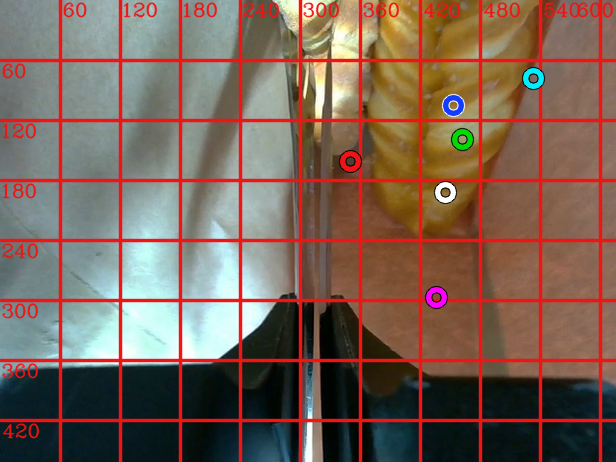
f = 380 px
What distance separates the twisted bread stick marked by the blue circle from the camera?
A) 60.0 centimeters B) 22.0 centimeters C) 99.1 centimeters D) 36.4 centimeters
B)
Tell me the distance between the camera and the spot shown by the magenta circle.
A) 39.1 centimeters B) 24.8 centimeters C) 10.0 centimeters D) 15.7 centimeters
B)
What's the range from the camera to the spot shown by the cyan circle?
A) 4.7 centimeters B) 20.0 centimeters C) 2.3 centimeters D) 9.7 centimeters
B)
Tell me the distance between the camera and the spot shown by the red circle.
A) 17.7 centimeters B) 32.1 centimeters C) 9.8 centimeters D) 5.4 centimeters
B)
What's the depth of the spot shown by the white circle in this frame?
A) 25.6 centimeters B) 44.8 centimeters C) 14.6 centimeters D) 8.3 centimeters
A)
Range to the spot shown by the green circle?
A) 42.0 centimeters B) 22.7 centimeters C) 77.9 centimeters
B)
